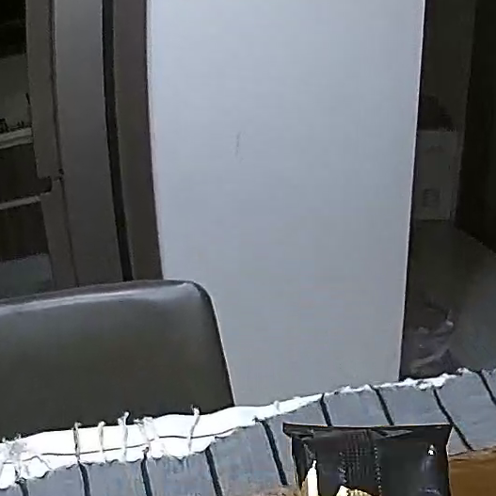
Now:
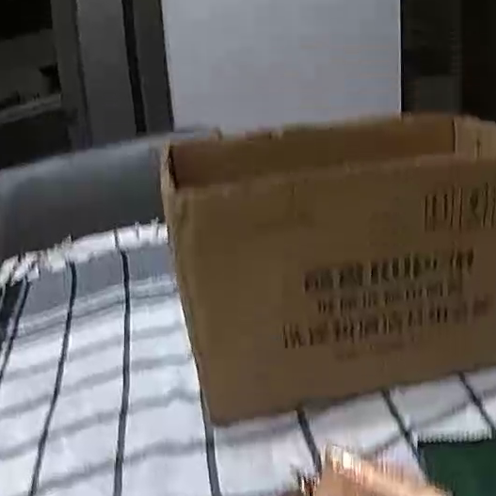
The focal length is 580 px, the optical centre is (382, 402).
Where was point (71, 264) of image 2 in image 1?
[22, 483]
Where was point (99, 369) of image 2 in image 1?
out of view
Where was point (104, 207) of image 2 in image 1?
[62, 384]
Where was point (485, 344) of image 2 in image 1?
out of view
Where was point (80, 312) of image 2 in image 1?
out of view
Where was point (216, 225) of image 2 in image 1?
out of view
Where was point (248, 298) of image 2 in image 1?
out of view
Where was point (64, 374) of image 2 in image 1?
out of view
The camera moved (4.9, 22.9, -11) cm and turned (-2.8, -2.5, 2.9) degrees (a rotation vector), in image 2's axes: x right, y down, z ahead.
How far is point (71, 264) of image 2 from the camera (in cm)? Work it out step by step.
Match in image 1: (22, 483)
Lens distortion: too large to triangulate
Estimated depth ≈ 58.5 cm
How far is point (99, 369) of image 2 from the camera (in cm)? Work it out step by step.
Match in image 1: out of view, so can't triangulate
Estimated depth ≈ 40.8 cm
